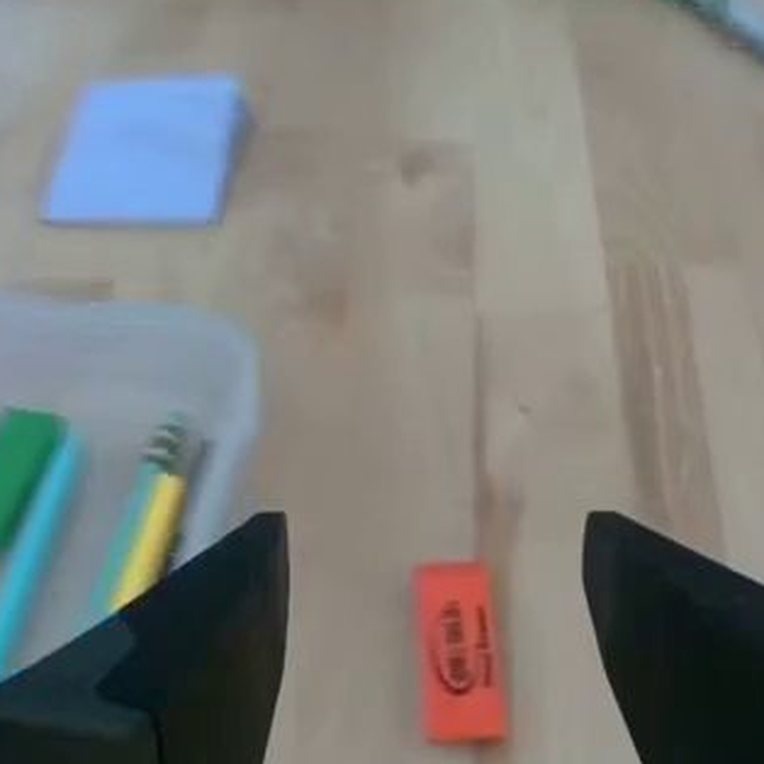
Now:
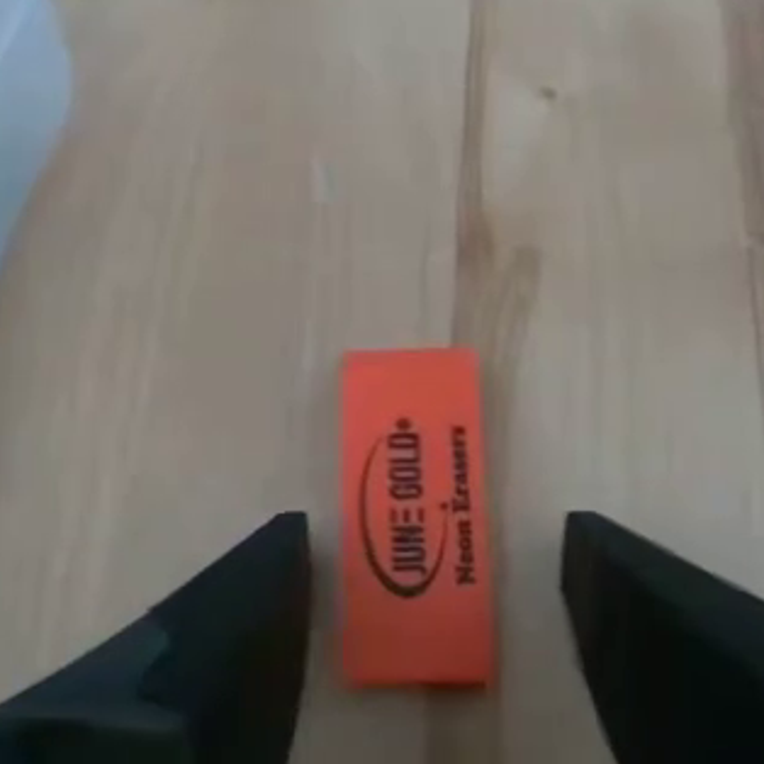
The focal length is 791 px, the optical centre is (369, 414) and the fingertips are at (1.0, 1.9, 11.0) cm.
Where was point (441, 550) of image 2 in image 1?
[475, 669]
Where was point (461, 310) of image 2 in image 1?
[478, 540]
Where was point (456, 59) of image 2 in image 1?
[470, 391]
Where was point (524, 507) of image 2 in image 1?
[518, 645]
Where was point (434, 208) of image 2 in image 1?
[458, 483]
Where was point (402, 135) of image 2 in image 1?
[441, 438]
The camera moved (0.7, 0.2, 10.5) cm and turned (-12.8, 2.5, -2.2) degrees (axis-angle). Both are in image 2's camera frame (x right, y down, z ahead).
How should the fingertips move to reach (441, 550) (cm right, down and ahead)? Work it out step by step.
Match in image 1: (475, 669)
Lens distortion: too large to triangulate
Depth: about 10.3 cm
Right of the camera = (x - centre x) * depth / focal length = (441 - 369) * 10.3 / 791 = 0.9 cm
Down from the camera = (y - centre y) * depth / focal length = (550 - 414) * 10.3 / 791 = 1.8 cm
Offset = (right, down, depth) - fingertips = (0.9, 1.8, 10.3) - (1.0, 1.9, 11.0) = (-0.1, -0.1, -0.7) cm
Between the fingers? yes
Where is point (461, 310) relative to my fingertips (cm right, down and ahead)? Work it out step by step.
Match in image 1: (478, 540)
Lens distortion: small
Without the rotation = (478, 540) rotated by (12.8, -2.5, 2.2) degrees = (440, 365)
Shift in y = 365 - 310 = 55 px
Pixels from centre = 365 - 414 = -49 px
Depth = (focal length * move down - pixels from centre * move ahead) / shift = (791 * 0.2 - (-49) * 10.5) / 55 = (158.2 - (-514.5)) / 55 = 672.7 / 55 = 12.2 cm
Right of the camera = (x - centre x) * depth / focal length = (461 - 369) * 12.2 / 791 = 1.4 cm
Down from the camera = (y - centre y) * depth / focal length = (310 - 414) * 12.2 / 791 = -1.6 cm
Offset = (right, down, depth) - fingertips = (1.4, -1.6, 12.2) - (1.0, 1.9, 11.0) = (0.4, -3.5, 1.2) cm
Between the fingers? no
